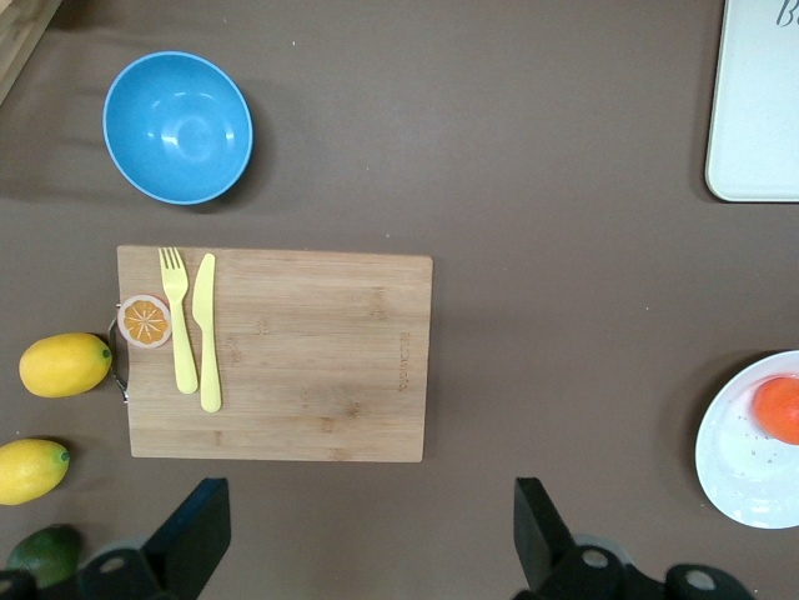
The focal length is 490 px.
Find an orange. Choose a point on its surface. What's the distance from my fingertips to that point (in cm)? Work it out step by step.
Where the fingertips would meet: pixel (373, 488), depth ~ 16.4 cm
Orange: pixel (142, 318), depth ~ 50.4 cm
Ahead = object depth - fingertip depth = 50.4 - 16.4 = 34.0 cm
Right of the fingertips ~ -26.3 cm
Down from the fingertips ~ -4.9 cm
Distance = sqrt(ahead**2 + right**2 + down**2) = sqrt(34.0**2 + (-26.3)**2 + (-4.9)**2) = 43.3 cm
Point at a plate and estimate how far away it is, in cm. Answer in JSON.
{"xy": [747, 469], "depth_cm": 59.3}
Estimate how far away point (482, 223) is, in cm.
52.5
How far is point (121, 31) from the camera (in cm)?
47.1
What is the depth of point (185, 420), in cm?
53.2
